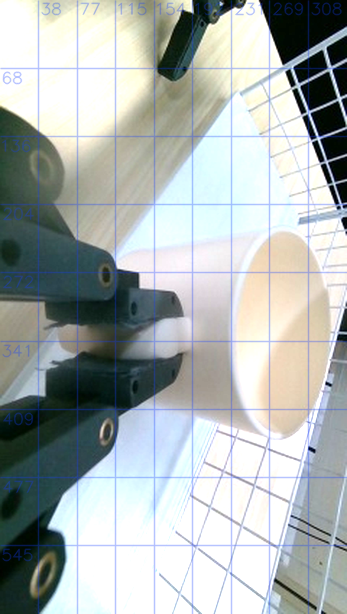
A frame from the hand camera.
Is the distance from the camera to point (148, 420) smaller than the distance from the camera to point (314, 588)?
Yes

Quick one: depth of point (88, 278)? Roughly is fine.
Approx. 64 mm

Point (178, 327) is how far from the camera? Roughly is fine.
Approx. 97 mm

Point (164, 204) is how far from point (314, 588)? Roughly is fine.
Approx. 1399 mm

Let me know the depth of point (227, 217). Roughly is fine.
Approx. 273 mm

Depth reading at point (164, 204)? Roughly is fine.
Approx. 221 mm

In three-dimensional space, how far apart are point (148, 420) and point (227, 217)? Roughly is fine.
Approx. 177 mm

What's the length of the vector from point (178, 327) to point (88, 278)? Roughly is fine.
Approx. 40 mm

